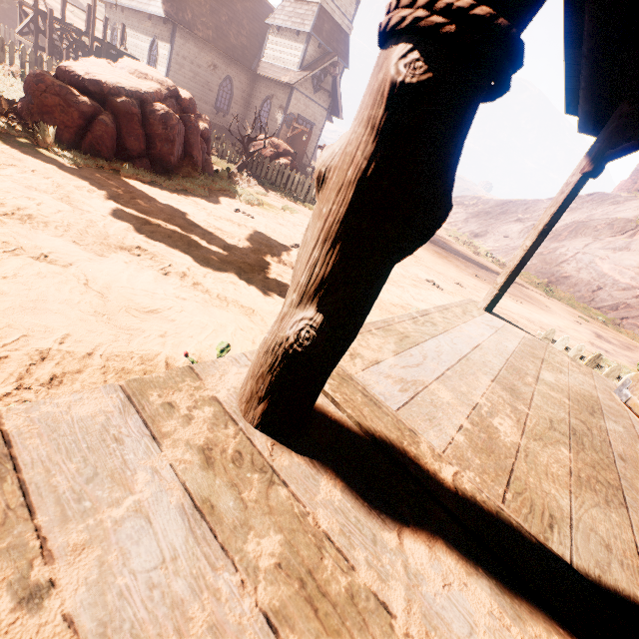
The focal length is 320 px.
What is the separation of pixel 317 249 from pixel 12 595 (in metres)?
0.93

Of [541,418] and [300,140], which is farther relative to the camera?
[300,140]

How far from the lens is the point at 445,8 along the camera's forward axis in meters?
0.58

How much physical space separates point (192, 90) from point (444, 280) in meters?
20.5

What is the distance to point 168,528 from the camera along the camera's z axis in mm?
764

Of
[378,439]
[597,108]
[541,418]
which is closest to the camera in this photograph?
[378,439]

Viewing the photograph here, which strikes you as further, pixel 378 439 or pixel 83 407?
pixel 378 439

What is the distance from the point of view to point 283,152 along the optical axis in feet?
46.5

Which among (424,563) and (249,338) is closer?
(424,563)

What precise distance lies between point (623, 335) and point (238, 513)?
91.5 feet

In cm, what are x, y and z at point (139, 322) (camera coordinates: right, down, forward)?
(-161, 3, 285)

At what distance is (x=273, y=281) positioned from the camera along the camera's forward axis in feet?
16.0

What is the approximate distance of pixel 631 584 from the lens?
4.02ft

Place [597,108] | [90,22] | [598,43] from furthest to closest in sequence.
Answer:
[90,22]
[597,108]
[598,43]

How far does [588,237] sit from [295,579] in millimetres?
42809

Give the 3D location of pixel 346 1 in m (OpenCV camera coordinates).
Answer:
(1.78, -20.57, 20.67)

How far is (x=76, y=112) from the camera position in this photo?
20.0ft

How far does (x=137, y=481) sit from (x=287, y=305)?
24.1 inches

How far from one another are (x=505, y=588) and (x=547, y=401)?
1959 mm

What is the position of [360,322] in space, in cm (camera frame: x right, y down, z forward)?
(13, 1, 99)

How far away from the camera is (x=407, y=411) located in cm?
161

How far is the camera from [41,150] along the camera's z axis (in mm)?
5762

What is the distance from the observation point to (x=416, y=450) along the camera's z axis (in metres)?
1.34
